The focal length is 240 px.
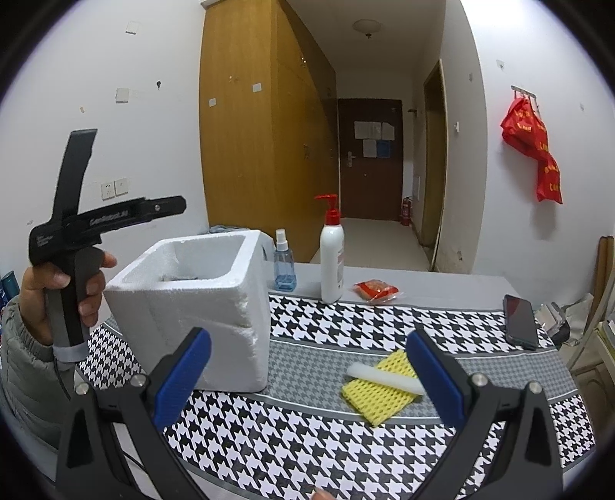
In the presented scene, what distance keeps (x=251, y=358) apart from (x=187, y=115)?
1.692 metres

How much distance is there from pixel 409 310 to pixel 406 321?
0.033 meters

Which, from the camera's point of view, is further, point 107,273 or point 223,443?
point 107,273

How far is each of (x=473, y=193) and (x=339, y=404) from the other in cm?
148.6

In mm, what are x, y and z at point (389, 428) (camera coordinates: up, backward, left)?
(-189, -207, -92)

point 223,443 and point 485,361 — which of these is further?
point 485,361

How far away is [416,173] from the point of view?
303.4 centimetres

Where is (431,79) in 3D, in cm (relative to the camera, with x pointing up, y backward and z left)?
(187.2, -162.0, -126.4)

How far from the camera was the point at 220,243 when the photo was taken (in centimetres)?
34.4

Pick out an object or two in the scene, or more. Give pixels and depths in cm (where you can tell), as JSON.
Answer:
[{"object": "blue spray bottle", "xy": [285, 265], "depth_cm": 48.2}, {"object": "red packet", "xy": [377, 290], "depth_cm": 43.8}, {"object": "yellow mesh sponge", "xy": [379, 396]}, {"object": "phone", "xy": [521, 321]}, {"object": "white pump bottle", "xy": [333, 258], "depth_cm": 41.0}]

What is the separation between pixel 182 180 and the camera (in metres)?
1.359

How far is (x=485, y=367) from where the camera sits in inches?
9.99

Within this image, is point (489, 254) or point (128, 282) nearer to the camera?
point (128, 282)

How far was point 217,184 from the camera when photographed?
155.9 centimetres

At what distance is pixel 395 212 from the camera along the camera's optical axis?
3703 millimetres

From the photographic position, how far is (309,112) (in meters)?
1.966

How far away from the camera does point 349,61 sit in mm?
2530

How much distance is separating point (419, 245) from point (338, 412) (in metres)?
2.907
